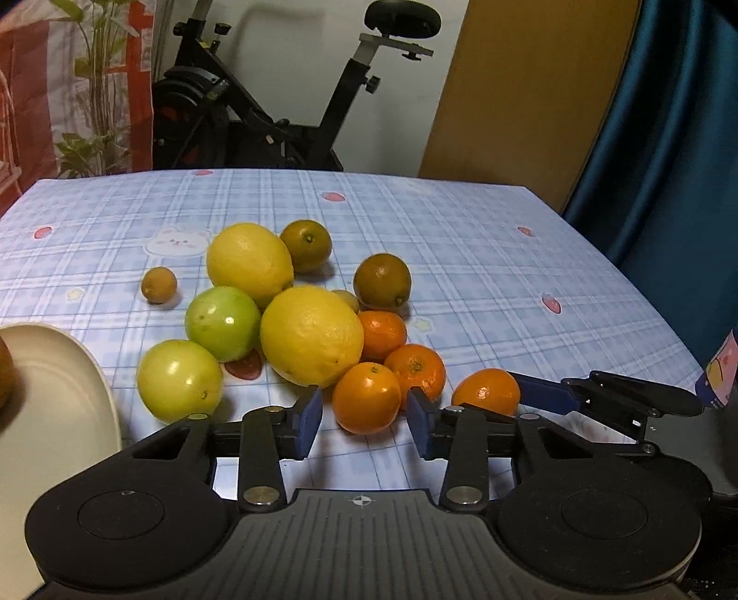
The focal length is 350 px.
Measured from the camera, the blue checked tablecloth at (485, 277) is 325mm away.
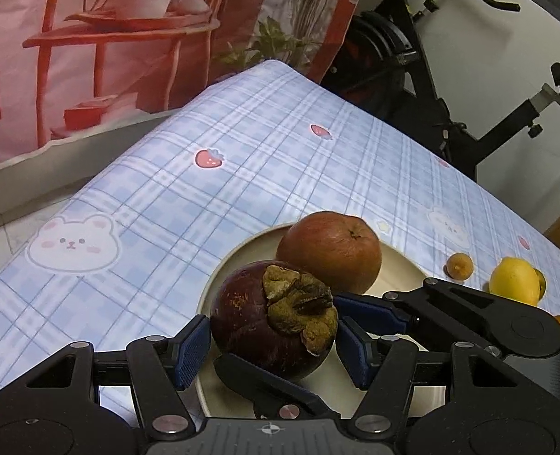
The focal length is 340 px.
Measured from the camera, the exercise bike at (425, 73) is 994mm away.
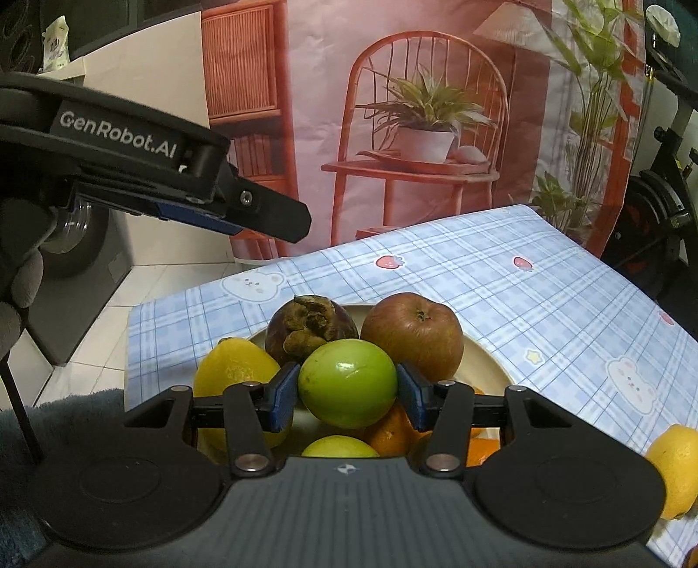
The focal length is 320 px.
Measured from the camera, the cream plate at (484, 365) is 193mm away.
